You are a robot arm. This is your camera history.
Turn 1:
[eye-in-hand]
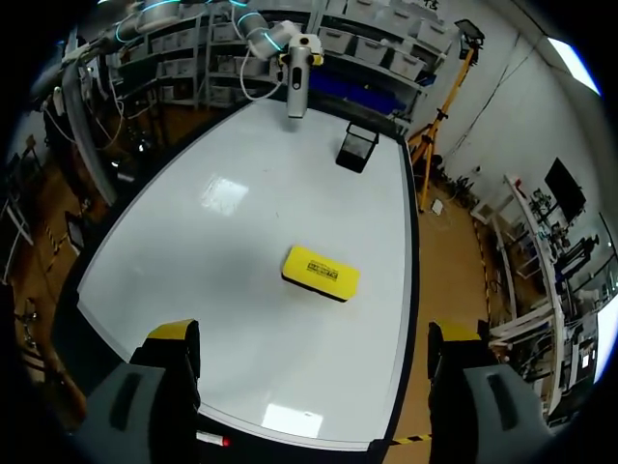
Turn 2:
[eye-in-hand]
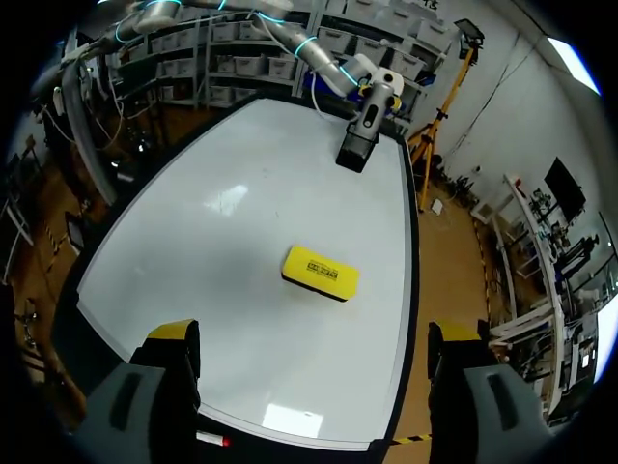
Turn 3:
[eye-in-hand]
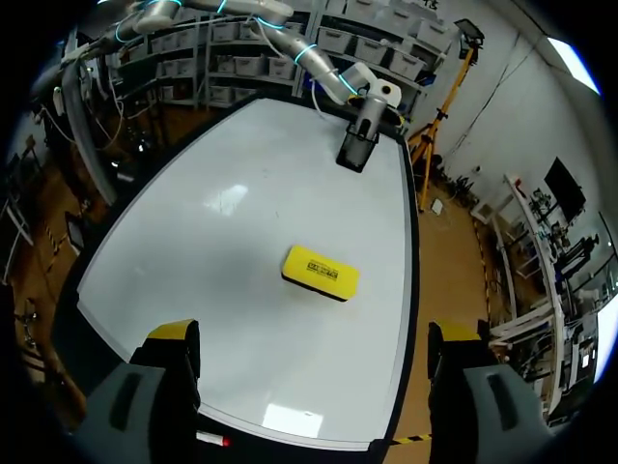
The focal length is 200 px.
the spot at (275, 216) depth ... 14.1 inches.
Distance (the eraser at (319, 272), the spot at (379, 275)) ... 4.6 inches.
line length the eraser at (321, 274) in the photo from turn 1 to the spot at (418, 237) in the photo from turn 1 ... 10.2 inches.
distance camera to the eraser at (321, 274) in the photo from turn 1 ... 11.5 inches.
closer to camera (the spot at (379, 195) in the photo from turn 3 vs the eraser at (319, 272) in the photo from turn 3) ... The eraser at (319, 272) in the photo from turn 3.
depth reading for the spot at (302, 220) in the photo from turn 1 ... 14.5 inches.
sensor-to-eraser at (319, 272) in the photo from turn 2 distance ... 11.5 inches.
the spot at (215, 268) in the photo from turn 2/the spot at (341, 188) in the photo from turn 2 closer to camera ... The spot at (215, 268) in the photo from turn 2.
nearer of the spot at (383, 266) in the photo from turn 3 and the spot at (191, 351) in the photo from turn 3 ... The spot at (191, 351) in the photo from turn 3.
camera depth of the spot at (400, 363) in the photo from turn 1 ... 10.0 inches.
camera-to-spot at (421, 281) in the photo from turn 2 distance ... 51.0 inches.
